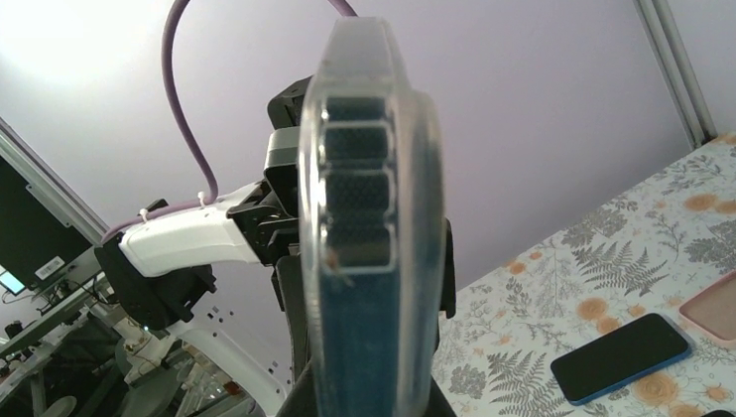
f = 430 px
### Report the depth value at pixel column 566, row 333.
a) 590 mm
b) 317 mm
a

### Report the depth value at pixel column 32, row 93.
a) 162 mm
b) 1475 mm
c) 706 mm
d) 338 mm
c

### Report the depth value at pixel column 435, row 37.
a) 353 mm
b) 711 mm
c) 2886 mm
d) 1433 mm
b

